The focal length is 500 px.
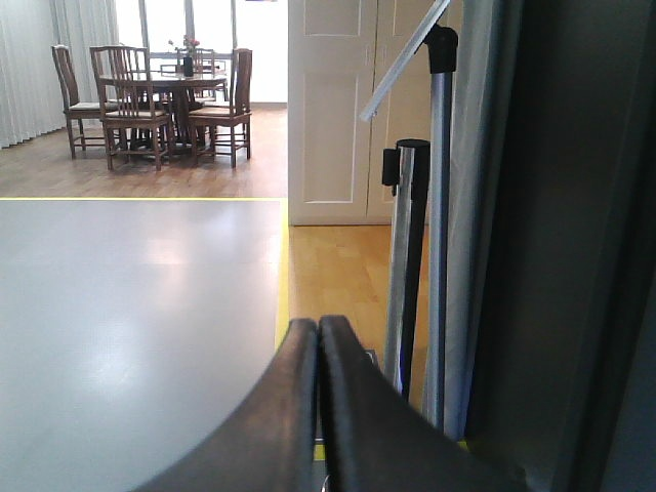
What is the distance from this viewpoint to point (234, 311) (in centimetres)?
216.1

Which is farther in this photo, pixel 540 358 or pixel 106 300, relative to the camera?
pixel 106 300

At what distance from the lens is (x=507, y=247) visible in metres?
1.020

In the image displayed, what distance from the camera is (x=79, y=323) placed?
2.022 meters

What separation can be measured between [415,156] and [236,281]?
1.673m

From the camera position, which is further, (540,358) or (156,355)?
(156,355)

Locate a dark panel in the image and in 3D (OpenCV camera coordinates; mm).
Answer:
(574,256), at (409, 49, 799)

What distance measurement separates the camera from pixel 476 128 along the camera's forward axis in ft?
3.301

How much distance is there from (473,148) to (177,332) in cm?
140.1

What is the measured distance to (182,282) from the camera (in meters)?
2.437

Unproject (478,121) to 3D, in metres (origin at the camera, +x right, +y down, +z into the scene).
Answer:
(0.323, -0.207, 1.001)

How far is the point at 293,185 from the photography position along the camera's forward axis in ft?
10.748

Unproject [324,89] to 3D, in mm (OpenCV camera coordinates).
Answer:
(53, -783, 2895)

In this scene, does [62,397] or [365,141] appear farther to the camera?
[365,141]

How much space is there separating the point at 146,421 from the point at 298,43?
2.096 meters

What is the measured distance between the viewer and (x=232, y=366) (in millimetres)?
1759

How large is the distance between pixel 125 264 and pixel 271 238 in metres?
0.819

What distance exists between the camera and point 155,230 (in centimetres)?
313.6
